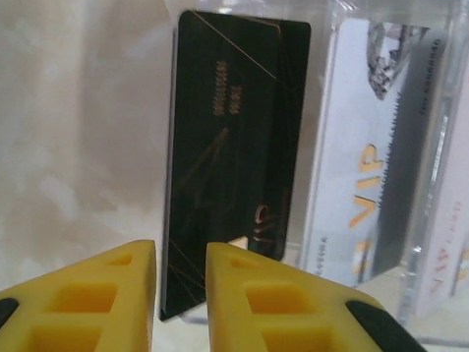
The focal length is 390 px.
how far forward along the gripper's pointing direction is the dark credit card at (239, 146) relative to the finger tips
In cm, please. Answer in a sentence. The remaining forward travel before the fingers are even with the dark credit card at (239, 146) is 2.4 cm.
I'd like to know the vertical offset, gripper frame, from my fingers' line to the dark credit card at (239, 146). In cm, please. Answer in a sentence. The gripper's vertical error to the dark credit card at (239, 146), expressed in its own frame, is 1.8 cm up.
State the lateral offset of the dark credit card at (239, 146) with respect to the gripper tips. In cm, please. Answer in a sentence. The left-right offset of the dark credit card at (239, 146) with respect to the end effector is 1.6 cm right.
